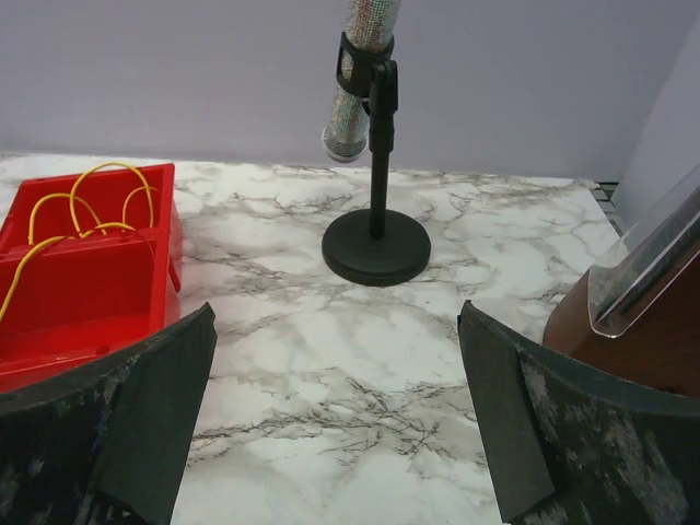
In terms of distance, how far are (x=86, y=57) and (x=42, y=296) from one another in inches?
13.57

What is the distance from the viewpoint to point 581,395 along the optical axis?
0.074 meters

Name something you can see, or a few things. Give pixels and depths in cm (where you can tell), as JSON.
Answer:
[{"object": "bin", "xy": [98, 295], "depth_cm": 37.0}, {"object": "cables", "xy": [73, 206]}]

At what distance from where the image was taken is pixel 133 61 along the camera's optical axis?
1.744 feet

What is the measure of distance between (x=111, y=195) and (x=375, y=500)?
386 millimetres

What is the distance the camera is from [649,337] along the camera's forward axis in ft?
0.904

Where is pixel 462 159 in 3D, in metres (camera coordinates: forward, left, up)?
(0.587, -0.149, 0.145)

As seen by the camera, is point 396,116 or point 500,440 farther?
point 396,116

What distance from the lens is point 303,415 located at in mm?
316

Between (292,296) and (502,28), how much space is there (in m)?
0.379

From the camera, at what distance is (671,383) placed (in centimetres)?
28.8

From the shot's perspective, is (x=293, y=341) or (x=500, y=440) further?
(x=293, y=341)

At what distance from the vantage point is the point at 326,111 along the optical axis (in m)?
0.557

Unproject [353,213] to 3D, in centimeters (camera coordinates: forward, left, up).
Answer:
(48.3, -0.1, 5.7)

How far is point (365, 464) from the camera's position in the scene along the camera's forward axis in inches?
11.41

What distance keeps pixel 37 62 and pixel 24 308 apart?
0.368 m

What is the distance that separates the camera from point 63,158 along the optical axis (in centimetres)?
61.0

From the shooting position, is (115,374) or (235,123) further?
(235,123)
